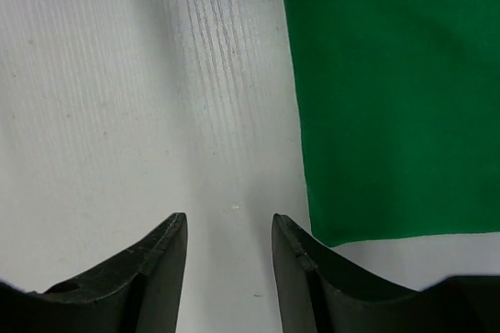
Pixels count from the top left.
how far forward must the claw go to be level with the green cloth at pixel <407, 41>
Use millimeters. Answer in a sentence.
The fingertips would draw even with the green cloth at pixel <407, 41> after a forward move of 60 millimeters.
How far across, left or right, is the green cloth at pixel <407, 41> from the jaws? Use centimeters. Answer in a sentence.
The off-center distance of the green cloth at pixel <407, 41> from the gripper centerline is 7.6 centimeters right.
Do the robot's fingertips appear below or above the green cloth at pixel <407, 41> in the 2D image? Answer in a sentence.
In the 2D image, the robot's fingertips are below the green cloth at pixel <407, 41>.
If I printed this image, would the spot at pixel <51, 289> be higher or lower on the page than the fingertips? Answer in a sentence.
The spot at pixel <51, 289> is lower in the image.
